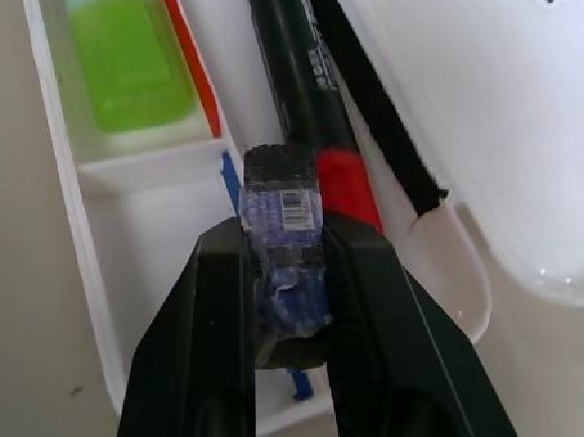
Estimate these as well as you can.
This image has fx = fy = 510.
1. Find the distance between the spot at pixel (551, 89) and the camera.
It's 12.0 centimetres away.
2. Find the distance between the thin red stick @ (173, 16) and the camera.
It's 13.3 centimetres away.
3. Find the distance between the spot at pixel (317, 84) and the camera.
It's 12.7 centimetres away.
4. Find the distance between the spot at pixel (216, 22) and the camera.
It's 14.7 centimetres away.
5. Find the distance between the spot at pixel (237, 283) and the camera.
It's 7.2 centimetres away.
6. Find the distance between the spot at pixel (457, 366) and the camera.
It's 6.6 centimetres away.
